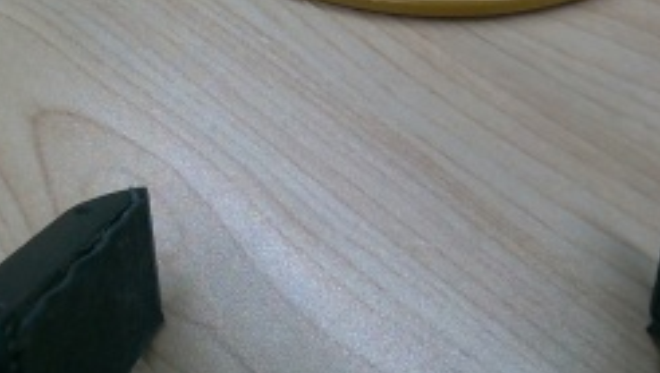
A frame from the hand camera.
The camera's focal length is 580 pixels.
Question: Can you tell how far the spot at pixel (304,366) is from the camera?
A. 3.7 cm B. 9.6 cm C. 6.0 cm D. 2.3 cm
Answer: B. 9.6 cm

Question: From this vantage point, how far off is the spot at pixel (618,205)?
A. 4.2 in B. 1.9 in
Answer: A. 4.2 in

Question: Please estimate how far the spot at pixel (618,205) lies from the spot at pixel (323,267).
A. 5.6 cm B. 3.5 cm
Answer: A. 5.6 cm

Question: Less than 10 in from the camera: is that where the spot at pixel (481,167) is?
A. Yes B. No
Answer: A. Yes

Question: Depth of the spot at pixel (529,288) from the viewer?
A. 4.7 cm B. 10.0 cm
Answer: B. 10.0 cm

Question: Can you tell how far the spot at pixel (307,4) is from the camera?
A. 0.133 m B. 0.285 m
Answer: A. 0.133 m

